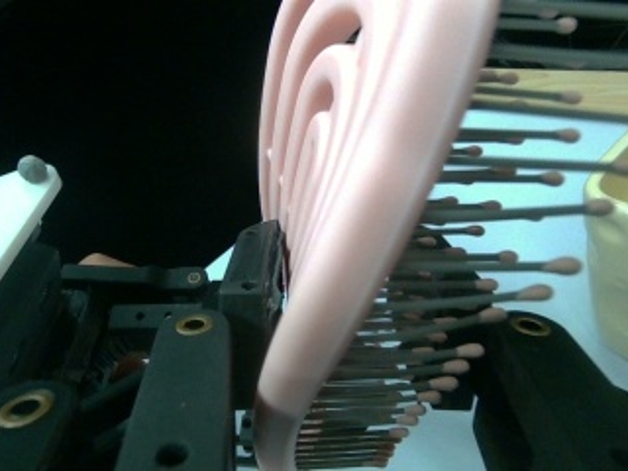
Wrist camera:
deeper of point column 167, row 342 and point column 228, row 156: Point column 228, row 156
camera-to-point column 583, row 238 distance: 0.287 m
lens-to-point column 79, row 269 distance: 0.150 m
